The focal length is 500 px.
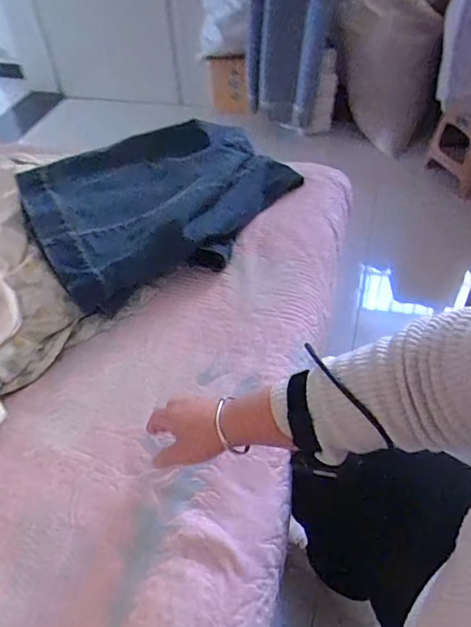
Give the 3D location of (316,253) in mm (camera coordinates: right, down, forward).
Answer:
(148, -111, 925)

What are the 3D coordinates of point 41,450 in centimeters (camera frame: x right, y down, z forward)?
(-25.5, 18.1, 66.5)

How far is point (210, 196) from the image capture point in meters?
0.89

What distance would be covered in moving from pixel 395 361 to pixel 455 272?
1.65 meters

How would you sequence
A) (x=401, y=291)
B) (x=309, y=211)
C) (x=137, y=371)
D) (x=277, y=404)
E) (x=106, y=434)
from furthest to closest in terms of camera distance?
(x=401, y=291) → (x=309, y=211) → (x=137, y=371) → (x=106, y=434) → (x=277, y=404)

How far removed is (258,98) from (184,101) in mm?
456

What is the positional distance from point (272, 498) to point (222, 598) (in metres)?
0.12

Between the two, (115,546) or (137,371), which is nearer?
(115,546)

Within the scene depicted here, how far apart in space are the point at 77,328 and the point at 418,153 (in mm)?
1884

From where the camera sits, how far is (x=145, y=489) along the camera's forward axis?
0.62 meters

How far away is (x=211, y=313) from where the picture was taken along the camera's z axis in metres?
0.82

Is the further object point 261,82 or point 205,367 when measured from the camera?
point 261,82

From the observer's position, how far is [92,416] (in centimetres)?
69.4

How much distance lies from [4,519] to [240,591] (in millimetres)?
296

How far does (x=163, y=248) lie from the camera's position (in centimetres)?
82.5

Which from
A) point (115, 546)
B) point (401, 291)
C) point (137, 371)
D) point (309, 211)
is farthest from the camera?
point (401, 291)

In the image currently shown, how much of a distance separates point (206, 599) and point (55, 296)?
0.47m

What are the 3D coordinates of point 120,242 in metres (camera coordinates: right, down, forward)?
(-0.183, -0.112, 0.799)

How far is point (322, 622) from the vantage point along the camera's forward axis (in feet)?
3.07

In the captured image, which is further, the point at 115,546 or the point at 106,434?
the point at 106,434

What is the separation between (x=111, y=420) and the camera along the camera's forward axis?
0.69 meters

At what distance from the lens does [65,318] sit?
0.77 metres

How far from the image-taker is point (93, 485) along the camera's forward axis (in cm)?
62.7
